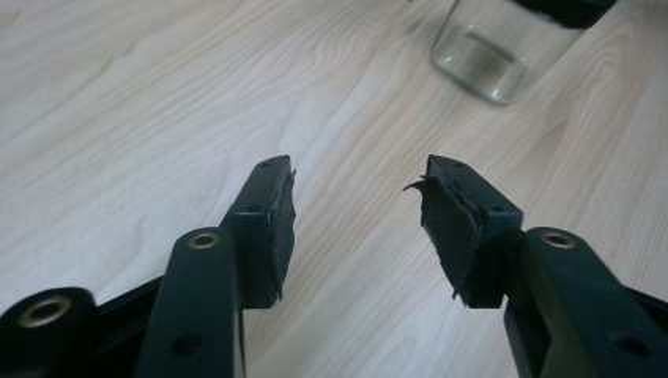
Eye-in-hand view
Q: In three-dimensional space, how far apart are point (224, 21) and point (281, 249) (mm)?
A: roughly 206 millimetres
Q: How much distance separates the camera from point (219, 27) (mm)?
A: roughly 230 millimetres
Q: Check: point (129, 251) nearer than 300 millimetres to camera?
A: yep
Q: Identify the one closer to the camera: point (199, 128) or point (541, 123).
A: point (199, 128)
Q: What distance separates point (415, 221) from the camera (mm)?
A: roughly 190 millimetres
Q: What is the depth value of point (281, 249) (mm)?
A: roughly 87 millimetres
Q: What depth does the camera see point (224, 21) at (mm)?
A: roughly 234 millimetres
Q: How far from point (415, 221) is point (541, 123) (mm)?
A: roughly 133 millimetres
